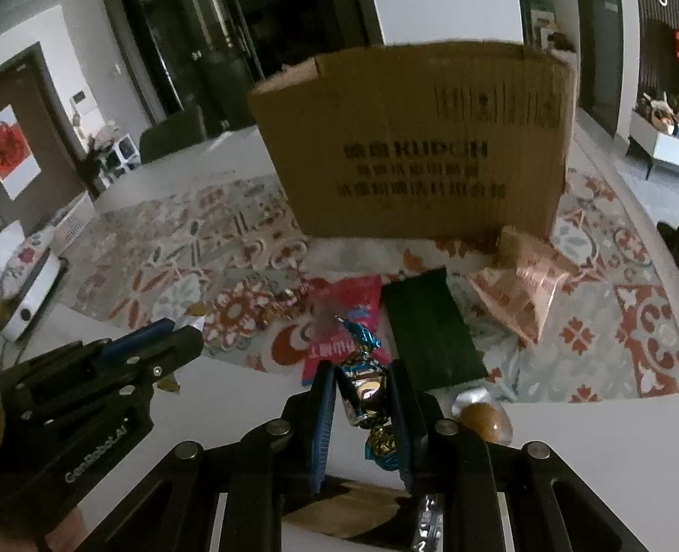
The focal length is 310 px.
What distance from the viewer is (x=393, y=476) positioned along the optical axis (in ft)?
0.465

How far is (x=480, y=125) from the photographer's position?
0.163 m

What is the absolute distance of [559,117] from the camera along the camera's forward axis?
0.136 m

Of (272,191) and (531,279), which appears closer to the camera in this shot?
(531,279)

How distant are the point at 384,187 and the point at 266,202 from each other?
20.0cm

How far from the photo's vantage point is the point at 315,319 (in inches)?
9.09

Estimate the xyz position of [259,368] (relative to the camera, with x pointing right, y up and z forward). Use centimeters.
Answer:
(-5.9, -6.7, 21.4)

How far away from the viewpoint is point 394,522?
0.114 meters

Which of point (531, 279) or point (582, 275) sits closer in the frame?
point (531, 279)

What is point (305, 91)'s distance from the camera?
0.182 m

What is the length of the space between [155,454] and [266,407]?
0.109 metres

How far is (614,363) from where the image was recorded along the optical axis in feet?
0.447

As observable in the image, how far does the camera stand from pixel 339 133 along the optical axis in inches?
7.92

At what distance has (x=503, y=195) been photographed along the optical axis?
0.642 feet

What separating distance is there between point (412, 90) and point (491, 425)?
197mm

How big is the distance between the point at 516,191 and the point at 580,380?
0.137 meters

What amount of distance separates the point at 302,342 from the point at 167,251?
0.273 m

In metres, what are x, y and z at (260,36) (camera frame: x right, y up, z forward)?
(-0.438, 1.243, 1.215)

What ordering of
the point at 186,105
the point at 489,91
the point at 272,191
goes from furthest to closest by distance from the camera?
1. the point at 186,105
2. the point at 272,191
3. the point at 489,91

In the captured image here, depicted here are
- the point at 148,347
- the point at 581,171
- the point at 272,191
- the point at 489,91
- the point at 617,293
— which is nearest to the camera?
the point at 148,347

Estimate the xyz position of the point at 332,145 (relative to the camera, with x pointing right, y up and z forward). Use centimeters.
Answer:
(-0.6, 9.5, 21.0)

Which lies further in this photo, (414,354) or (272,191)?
(272,191)

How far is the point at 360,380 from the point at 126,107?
2.362 meters
